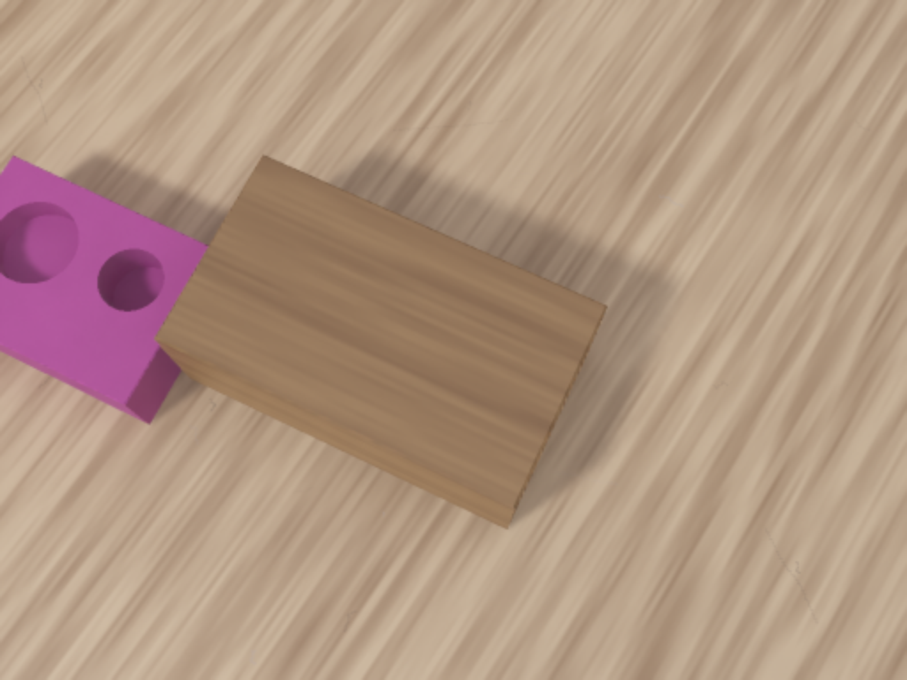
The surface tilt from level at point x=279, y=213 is 0 degrees.
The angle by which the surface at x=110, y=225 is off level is 0 degrees.
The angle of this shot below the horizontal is 72 degrees.
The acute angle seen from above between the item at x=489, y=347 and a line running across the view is 26 degrees.
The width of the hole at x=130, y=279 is 1 in.
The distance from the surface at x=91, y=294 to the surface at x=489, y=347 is 5 in.
